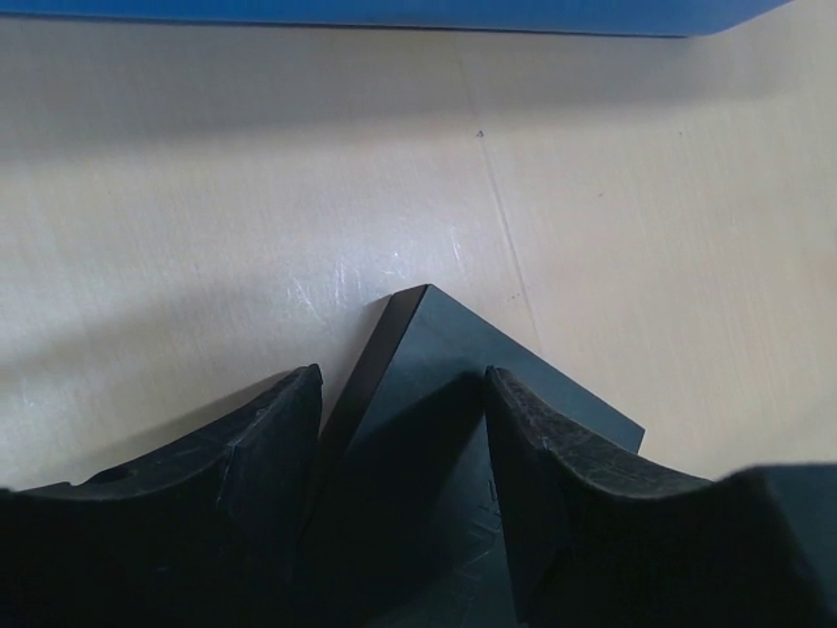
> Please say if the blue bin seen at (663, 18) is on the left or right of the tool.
right
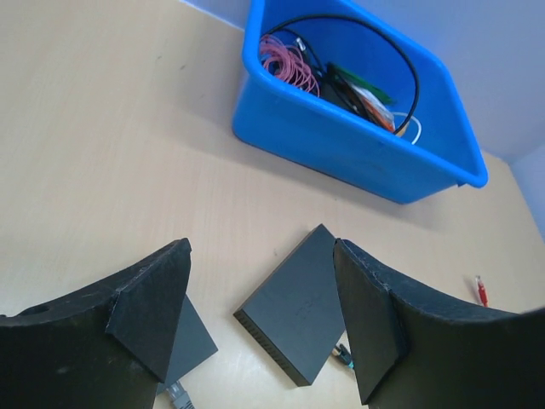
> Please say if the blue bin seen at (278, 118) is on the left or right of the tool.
right
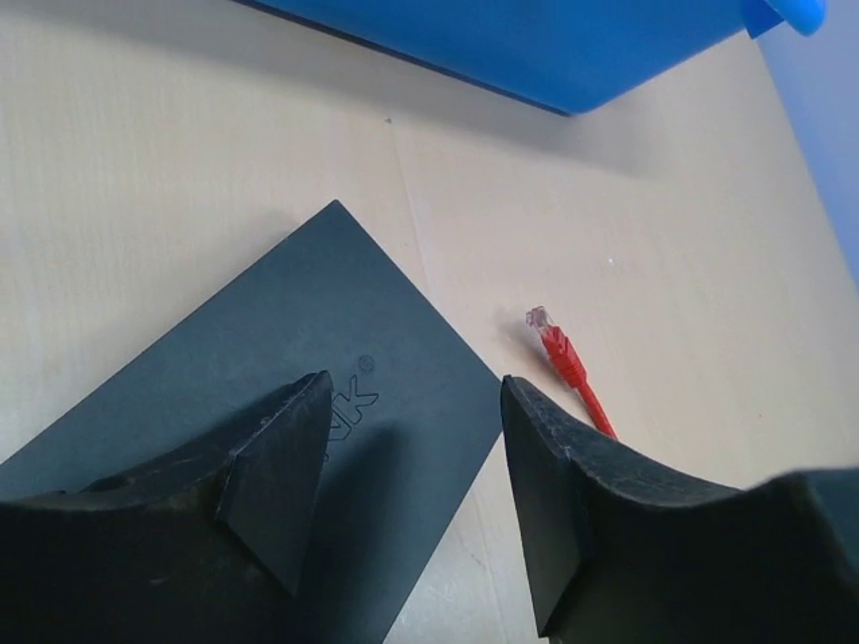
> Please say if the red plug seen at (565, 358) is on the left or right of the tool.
right
